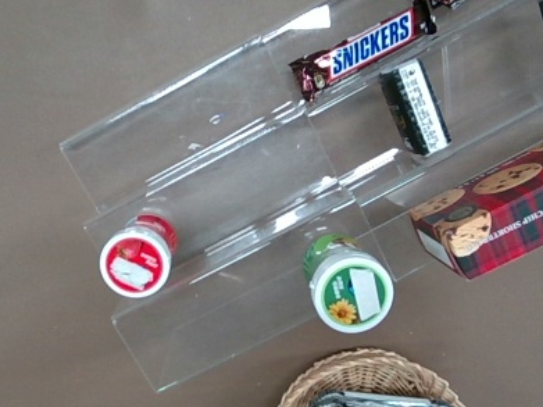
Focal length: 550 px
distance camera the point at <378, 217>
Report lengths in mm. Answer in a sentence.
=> It's roughly 592 mm from the lens.
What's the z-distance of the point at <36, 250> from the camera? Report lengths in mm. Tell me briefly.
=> About 580 mm.
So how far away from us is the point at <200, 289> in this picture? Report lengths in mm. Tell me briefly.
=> Around 560 mm.
